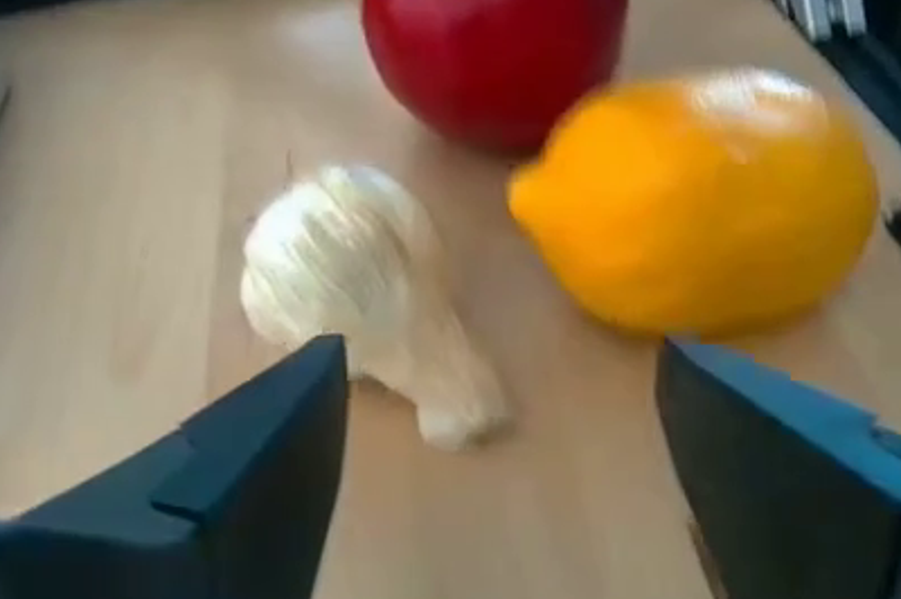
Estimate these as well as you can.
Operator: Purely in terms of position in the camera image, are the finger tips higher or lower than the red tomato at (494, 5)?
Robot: Lower.
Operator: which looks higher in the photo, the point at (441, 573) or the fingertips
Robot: The fingertips.
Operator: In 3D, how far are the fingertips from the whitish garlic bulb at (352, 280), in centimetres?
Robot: 4.2 cm.
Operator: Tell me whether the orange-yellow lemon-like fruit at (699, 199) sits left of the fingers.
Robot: Nope.
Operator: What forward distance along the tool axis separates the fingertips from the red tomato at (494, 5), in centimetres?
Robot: 8.4 cm.
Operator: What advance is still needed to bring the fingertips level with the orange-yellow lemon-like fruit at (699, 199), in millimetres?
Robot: 29 mm.
